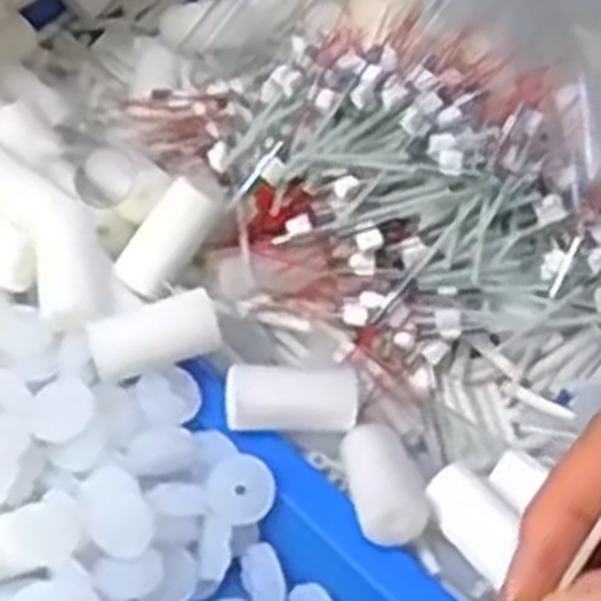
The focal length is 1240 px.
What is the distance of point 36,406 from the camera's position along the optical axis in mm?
394

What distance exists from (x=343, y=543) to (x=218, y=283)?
0.103 metres

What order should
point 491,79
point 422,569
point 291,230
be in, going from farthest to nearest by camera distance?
point 491,79
point 291,230
point 422,569

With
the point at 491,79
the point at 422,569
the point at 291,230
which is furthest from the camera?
the point at 491,79

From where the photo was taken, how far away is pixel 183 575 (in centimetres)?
39.3

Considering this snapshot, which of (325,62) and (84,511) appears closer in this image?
(84,511)

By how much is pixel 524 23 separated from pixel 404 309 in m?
0.150

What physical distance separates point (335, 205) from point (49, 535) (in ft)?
0.481

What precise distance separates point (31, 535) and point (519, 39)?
281 mm

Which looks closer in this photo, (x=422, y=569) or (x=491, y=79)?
(x=422, y=569)

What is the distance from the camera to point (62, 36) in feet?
1.809

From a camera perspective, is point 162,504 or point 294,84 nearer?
point 162,504

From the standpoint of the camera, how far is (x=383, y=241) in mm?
431

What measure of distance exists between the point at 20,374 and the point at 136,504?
59mm

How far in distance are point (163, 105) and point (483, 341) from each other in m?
0.156

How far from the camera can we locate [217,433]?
398 mm

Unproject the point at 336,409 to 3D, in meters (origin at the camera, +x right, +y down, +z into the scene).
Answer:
(0.012, 0.035, 0.399)

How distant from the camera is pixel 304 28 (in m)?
0.527

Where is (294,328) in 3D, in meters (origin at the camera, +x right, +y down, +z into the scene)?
(-0.002, 0.010, 0.435)

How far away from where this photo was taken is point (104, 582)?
1.245ft

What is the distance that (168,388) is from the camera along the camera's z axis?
0.397m

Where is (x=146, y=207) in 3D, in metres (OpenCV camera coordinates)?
(-0.052, -0.032, 0.422)

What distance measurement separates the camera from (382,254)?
1.431 ft
